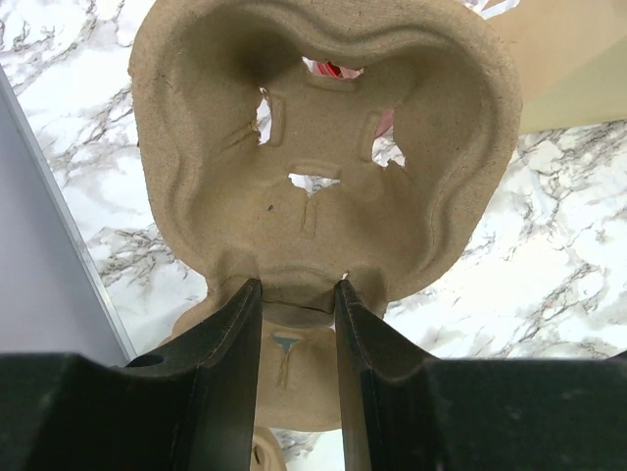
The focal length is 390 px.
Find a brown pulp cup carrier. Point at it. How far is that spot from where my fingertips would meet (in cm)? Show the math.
Where the fingertips would meet: at (299, 288), depth ≈ 14.9 cm
Brown pulp cup carrier: at (323, 147), depth ≈ 14.9 cm
Ahead = object depth − fingertip depth = 14.9 − 14.9 = 0.0 cm
Right of the fingertips ≈ 0.9 cm
Down from the fingertips ≈ -5.5 cm
Distance = √(ahead² + right² + down²) = √(0.0² + 0.9² + (-5.5)²) = 5.6 cm
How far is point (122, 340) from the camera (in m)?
0.456
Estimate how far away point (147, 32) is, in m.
0.090
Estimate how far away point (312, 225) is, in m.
0.149
